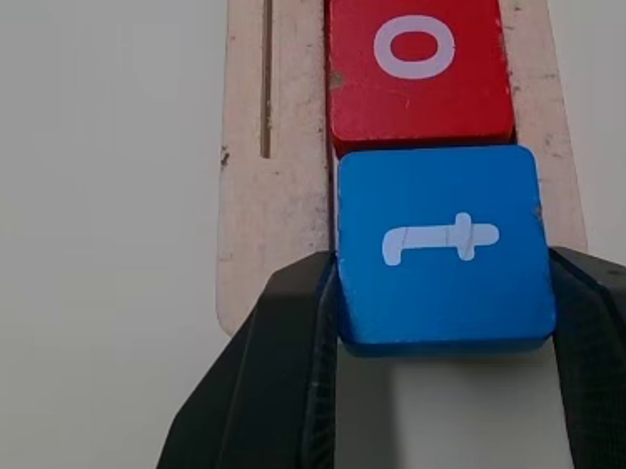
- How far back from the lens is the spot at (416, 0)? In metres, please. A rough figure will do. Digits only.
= 0.11
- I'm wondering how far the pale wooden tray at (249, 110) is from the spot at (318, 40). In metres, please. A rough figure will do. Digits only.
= 0.02
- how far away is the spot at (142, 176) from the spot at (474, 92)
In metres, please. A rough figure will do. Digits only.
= 0.06
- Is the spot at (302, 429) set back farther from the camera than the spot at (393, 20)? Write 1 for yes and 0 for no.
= 0
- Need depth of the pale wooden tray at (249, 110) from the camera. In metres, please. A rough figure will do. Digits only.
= 0.12
